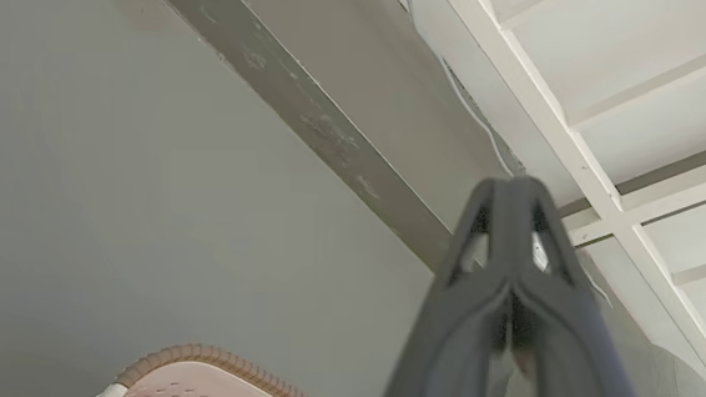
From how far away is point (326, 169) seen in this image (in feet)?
2.69

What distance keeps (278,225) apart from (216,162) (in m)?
0.10

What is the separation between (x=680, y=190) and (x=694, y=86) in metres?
0.25

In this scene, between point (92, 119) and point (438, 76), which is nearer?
point (92, 119)

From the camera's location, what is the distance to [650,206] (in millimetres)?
897

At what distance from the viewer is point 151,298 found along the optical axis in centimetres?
58.4

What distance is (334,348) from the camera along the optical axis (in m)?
0.72

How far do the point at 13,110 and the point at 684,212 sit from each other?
1.07 metres

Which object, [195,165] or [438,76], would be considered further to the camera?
[438,76]

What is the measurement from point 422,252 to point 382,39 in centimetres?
31.9

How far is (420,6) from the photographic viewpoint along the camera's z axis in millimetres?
991

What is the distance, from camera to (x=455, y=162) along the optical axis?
3.080ft

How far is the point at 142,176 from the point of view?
62.2cm

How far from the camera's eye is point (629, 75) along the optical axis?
101.9cm

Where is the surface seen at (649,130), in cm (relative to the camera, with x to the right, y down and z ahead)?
(55.6, -12.7, 107.3)

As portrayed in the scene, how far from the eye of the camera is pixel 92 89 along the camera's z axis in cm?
61.6

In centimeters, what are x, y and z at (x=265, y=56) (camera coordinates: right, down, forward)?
(-9.9, -16.4, 73.5)

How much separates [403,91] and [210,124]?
0.30 metres

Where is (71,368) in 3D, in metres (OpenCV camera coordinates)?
(-0.208, 0.128, 0.518)

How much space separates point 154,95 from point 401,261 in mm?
383
